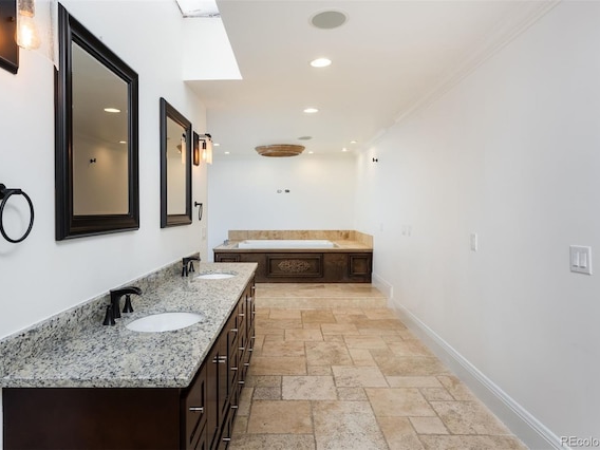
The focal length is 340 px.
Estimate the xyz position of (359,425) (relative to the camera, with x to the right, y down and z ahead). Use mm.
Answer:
(373, 1258, 2140)

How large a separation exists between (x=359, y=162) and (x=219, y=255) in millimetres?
3217

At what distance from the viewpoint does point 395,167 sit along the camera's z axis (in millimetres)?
4361

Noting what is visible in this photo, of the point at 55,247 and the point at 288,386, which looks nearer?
the point at 55,247

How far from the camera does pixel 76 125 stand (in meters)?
1.38

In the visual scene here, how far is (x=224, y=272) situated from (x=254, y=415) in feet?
3.52

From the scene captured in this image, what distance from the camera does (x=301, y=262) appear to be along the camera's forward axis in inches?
227

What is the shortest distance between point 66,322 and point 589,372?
2.22m

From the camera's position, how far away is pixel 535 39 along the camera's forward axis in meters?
1.89

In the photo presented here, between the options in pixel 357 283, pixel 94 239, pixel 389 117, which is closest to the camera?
pixel 94 239

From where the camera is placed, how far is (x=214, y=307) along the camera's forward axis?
1.71 metres

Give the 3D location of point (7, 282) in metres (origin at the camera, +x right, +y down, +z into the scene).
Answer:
(-0.91, 0.18, 1.03)

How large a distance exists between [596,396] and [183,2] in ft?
12.0

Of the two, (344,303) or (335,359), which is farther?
(344,303)

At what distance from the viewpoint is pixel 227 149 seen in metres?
6.29

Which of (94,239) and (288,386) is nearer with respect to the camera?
(94,239)

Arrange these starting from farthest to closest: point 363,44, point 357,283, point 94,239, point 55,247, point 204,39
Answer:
1. point 357,283
2. point 204,39
3. point 363,44
4. point 94,239
5. point 55,247

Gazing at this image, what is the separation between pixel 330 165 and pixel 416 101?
3.63 metres

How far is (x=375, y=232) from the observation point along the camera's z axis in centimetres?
546

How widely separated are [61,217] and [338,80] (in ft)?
7.99

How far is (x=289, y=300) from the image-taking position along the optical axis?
4.77 meters

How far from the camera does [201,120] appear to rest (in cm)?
343

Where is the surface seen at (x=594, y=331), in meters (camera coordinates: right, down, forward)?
(1.29, 0.46, 1.52)
